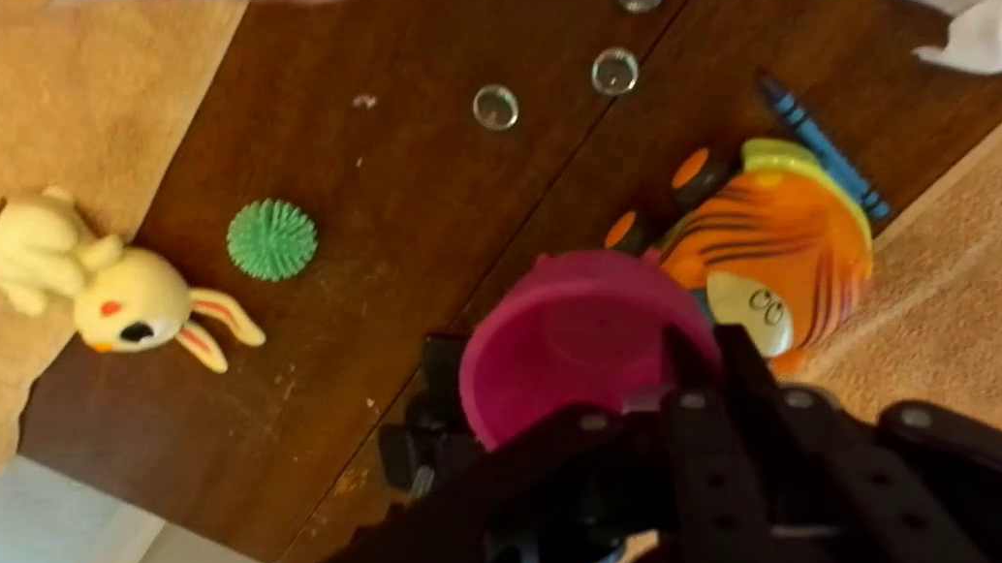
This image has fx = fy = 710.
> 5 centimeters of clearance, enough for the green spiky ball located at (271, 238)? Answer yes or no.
yes
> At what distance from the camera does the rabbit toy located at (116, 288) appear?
35.2 centimeters
